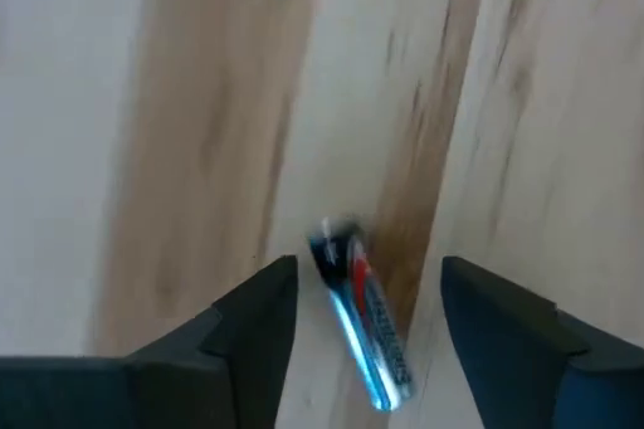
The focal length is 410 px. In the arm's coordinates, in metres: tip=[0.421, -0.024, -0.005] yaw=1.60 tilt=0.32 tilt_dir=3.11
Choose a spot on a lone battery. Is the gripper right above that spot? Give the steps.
Lone battery: pixel (361, 335)
Where the gripper would land: (376, 277)
Gap right in the picture ≈ -0.004 m
Gap up in the picture ≈ -0.014 m
Picture right, in the arm's axes = (cos(yaw), sin(yaw)) = (cos(1.60), sin(1.60)) = (-0.029, 1.000)
Picture up, in the arm's axes = (-sin(yaw), cos(yaw)) = (-1.000, -0.029)
Move = gap right · picture right + gap up · picture up = -0.004 · (-0.029, 1.000) + (-0.014) · (-1.000, -0.029) = (0.014, -0.004) m
New position = tip + move = (0.421, -0.024) + (0.014, -0.004) = (0.435, -0.028) m
Distance to move = √(0.014² + (-0.004)²) = 0.015 m
Lined up (within 0.02 m)? 0.015 < 0.02, so yes
